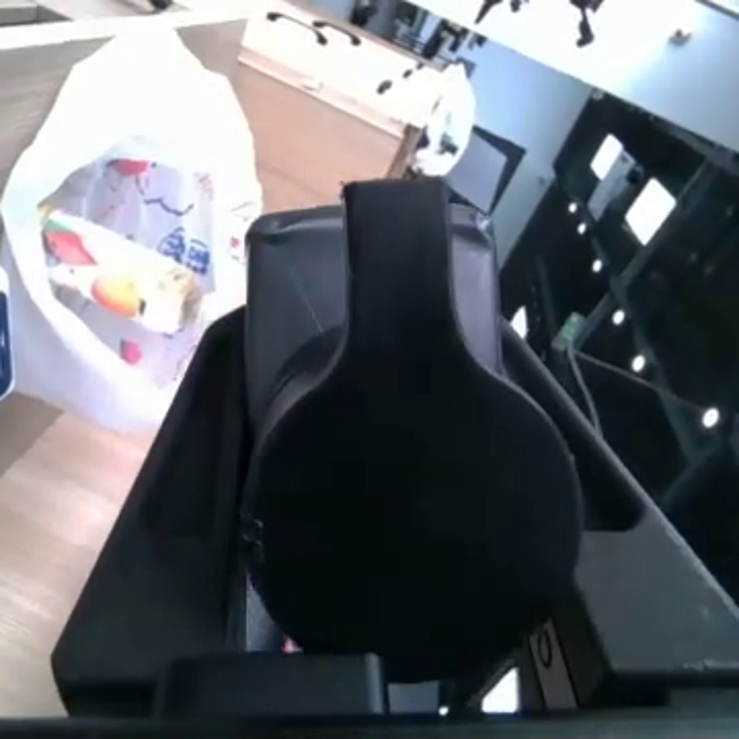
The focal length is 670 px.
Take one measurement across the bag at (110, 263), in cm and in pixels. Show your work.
Actual span ≈ 31.3 cm
Edge pixels: (32, 394), (223, 76)
Apparent span = √((223 - 32)² + (394 - 76)²) = 371 px
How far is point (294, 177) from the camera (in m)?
0.97
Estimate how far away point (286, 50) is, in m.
1.03
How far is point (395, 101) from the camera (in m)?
1.04
